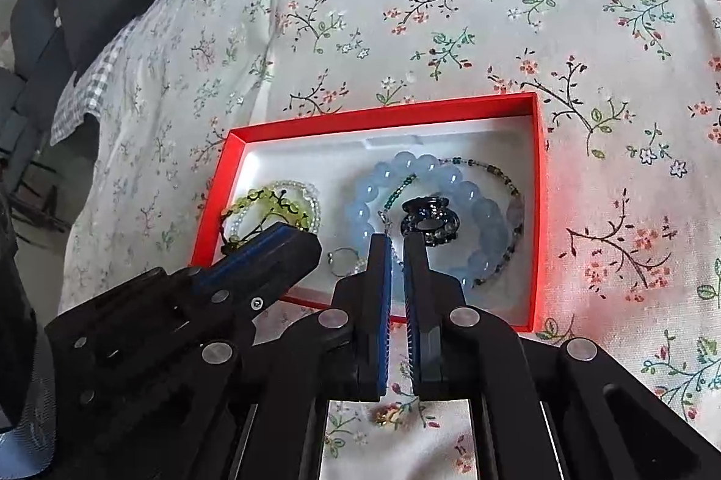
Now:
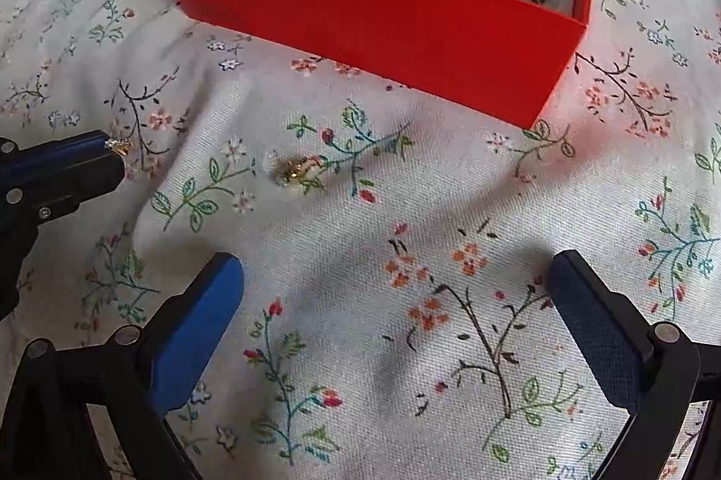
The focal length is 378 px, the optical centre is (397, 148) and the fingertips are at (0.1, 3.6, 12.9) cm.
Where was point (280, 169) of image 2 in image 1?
[374, 416]
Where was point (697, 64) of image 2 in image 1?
[698, 161]
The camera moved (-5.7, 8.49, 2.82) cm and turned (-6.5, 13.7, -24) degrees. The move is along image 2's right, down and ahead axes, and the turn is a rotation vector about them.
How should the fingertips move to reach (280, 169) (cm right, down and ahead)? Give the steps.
In image 1: (374, 416)
Lens distortion: too large to triangulate
Estimated depth ~ 12.6 cm
Right of the camera = (x - centre x) * depth / focal length = (280 - 397) * 12.6 / 378 = -3.9 cm
Down from the camera = (y - centre y) * depth / focal length = (169 - 148) * 12.6 / 378 = 0.7 cm
From the fingertips = (right, down, depth) - fingertips = (-3.9, 0.7, 12.6) - (0.1, 3.6, 12.9) = (-4.0, -2.9, -0.3) cm
Would the fingertips close on that exact spot? no
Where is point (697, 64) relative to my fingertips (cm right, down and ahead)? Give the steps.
In image 1: (698, 161)
Lens distortion: too large to triangulate
Estimated depth ~ 14.6 cm
Right of the camera ~ 15.5 cm
Down from the camera ~ -4.3 cm
From the fingertips = (right, down, depth) - fingertips = (15.5, -4.3, 14.6) - (0.1, 3.6, 12.9) = (15.4, -7.9, 1.7) cm
Would the fingertips close on that exact spot? no
